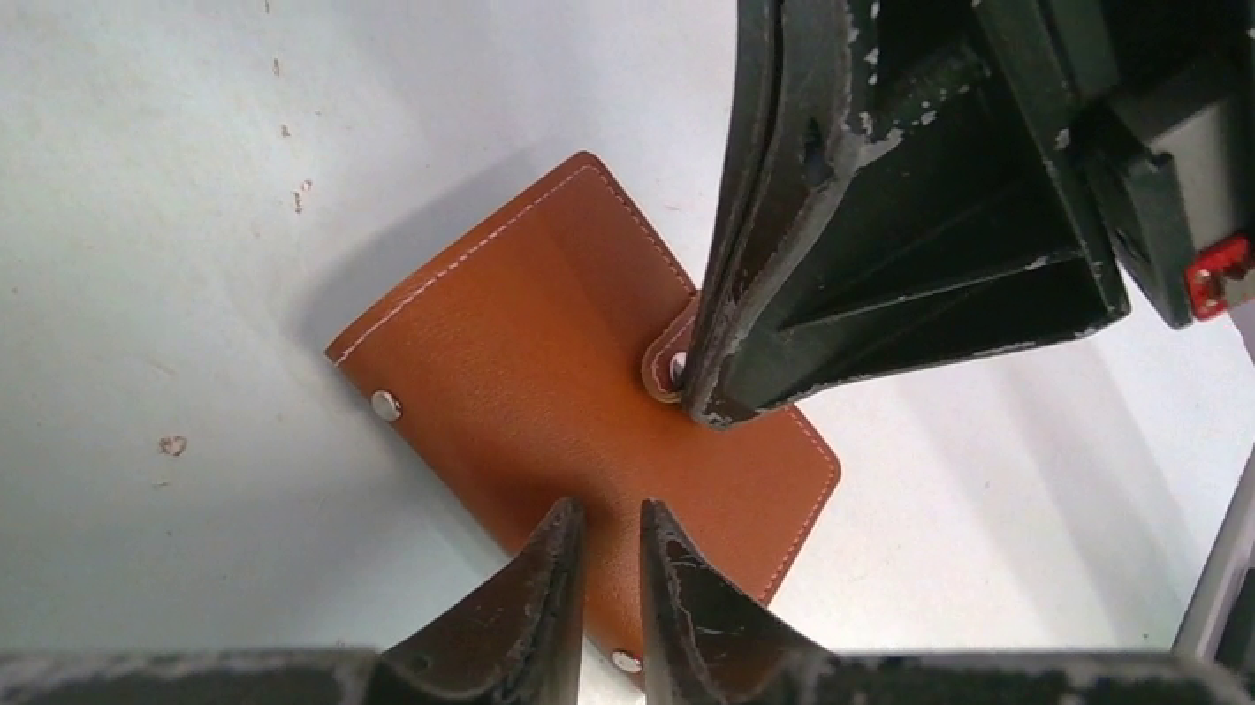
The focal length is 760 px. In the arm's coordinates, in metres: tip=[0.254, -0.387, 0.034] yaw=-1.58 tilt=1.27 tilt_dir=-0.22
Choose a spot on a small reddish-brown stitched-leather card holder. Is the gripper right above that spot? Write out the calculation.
Small reddish-brown stitched-leather card holder: pixel (508, 354)
Where the gripper would land: (546, 538)
Gap right in the picture ≈ -0.020 m
Gap up in the picture ≈ 0.032 m
Picture right, in the arm's axes = (cos(yaw), sin(yaw)) = (cos(-1.58), sin(-1.58)) = (-0.009, -1.000)
Picture up, in the arm's axes = (-sin(yaw), cos(yaw)) = (1.000, -0.009)
Move = gap right · picture right + gap up · picture up = -0.020 · (-0.009, -1.000) + 0.032 · (1.000, -0.009) = (0.032, 0.020) m
Goal = tip + move = (0.254, -0.387) + (0.032, 0.020) = (0.286, -0.367) m
Length of the move = √(0.032² + 0.020²) = 0.038 m
Lined up (within 0.02 m)? 0.038 ≥ 0.02, so no
